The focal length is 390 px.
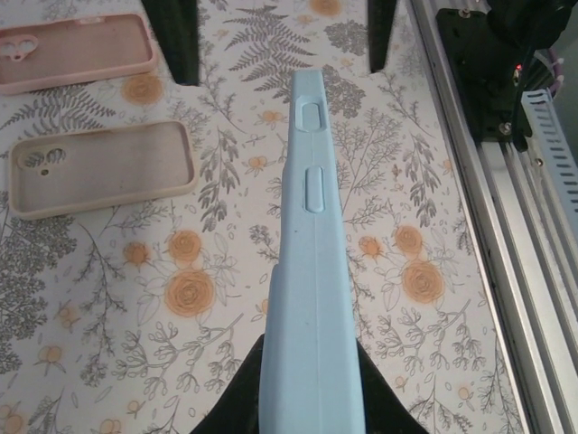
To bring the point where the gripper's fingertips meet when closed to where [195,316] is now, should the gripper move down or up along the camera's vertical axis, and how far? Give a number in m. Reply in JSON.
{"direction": "down", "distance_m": 0.044}

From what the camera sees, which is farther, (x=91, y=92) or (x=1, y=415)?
(x=91, y=92)

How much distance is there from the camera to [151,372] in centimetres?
29.3

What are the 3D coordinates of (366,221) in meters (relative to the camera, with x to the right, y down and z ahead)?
(0.073, 0.004, 0.368)

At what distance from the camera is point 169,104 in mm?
393

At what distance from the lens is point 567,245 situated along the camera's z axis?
381mm

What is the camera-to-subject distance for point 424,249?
1.196ft

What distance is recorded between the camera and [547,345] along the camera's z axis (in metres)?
0.339

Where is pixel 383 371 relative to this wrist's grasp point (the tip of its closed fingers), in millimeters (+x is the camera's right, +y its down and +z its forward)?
(72, 91, 219)

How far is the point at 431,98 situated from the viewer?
444mm

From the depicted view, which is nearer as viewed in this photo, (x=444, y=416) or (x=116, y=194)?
(x=444, y=416)

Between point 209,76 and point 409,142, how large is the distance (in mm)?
223

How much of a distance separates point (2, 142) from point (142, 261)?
0.172m

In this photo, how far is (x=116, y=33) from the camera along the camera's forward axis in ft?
1.370

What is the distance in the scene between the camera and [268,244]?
0.346 m

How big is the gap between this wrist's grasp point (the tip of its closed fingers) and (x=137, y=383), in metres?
0.242

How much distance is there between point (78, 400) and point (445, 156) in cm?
39.5

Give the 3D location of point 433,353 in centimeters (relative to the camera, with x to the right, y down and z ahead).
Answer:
(12.2, 11.5, 32.5)

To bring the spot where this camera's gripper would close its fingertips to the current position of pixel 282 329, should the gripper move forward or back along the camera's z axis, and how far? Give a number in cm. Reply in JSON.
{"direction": "back", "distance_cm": 3.2}

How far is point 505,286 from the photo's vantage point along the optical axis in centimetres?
35.8

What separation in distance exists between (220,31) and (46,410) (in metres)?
0.394

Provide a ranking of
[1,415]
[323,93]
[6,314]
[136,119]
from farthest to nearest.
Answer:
1. [136,119]
2. [6,314]
3. [1,415]
4. [323,93]

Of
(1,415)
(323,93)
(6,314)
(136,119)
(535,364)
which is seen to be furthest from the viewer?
(136,119)

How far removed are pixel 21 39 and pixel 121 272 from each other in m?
0.273

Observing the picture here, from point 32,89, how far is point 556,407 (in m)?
0.550

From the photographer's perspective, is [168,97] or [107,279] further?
[168,97]

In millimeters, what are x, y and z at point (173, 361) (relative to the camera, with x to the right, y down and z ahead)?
(-87, 109, 298)
